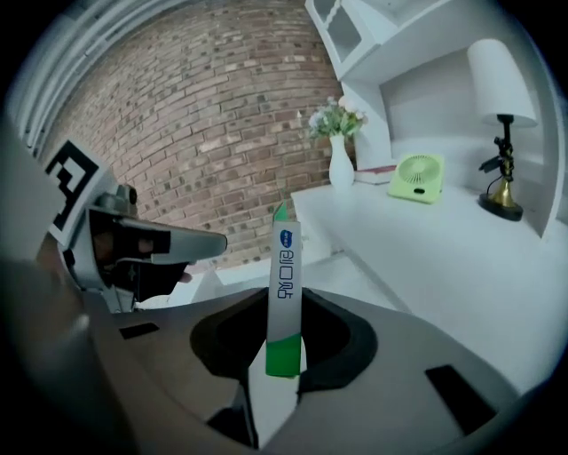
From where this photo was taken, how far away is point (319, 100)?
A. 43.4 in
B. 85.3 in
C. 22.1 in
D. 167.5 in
C

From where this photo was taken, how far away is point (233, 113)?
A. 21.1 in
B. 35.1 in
A

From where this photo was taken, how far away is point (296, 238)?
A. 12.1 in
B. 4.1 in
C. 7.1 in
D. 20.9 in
B

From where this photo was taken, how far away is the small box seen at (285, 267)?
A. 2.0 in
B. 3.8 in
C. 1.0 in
B

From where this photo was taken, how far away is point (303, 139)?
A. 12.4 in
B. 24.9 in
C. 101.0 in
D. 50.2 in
B

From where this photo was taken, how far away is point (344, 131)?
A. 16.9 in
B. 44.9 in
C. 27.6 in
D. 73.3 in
A

